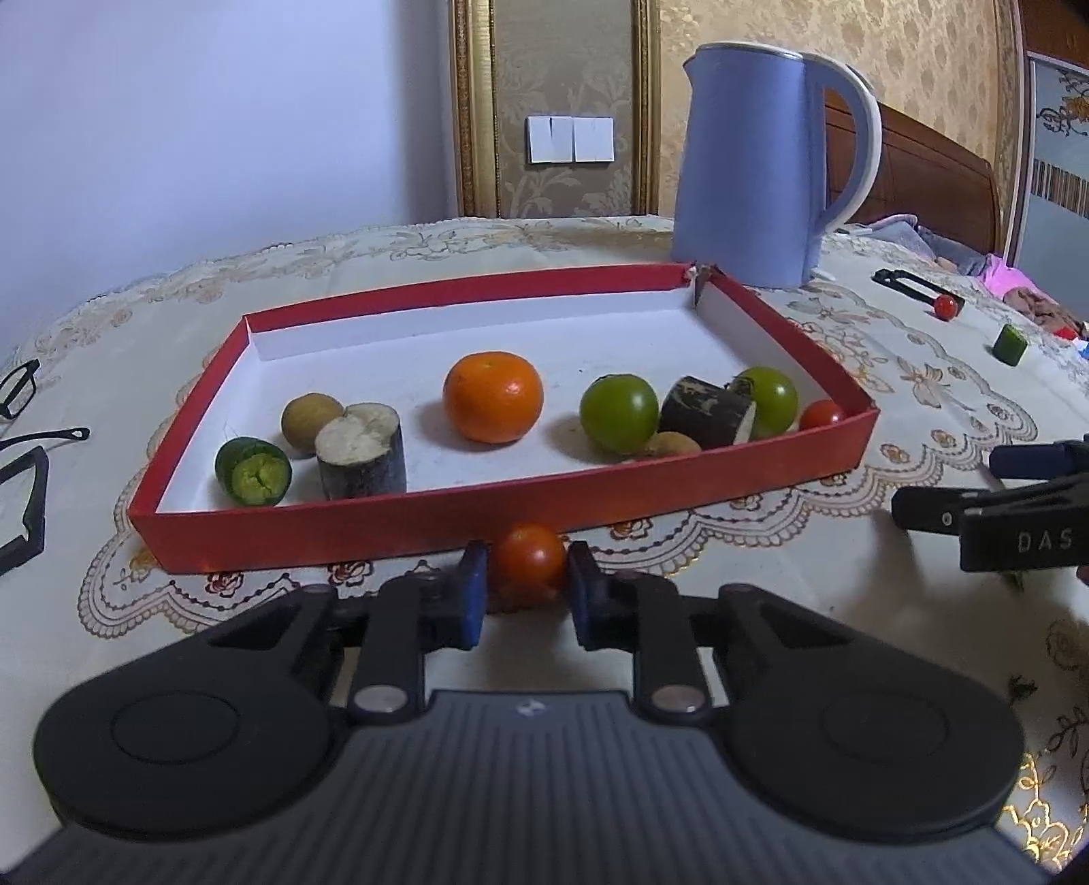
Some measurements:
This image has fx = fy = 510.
the orange located at (493,395) est. width	1.7 in
line length the red tray located at (383,345) to the green tomato located at (618,410)	6.6 in
depth reading for the orange located at (493,395)	8.2 in
nearer item, the small red tomato located at (947,308) vs the red tray located at (383,345)	the red tray
range to the green tomato located at (618,410)	8.0 in
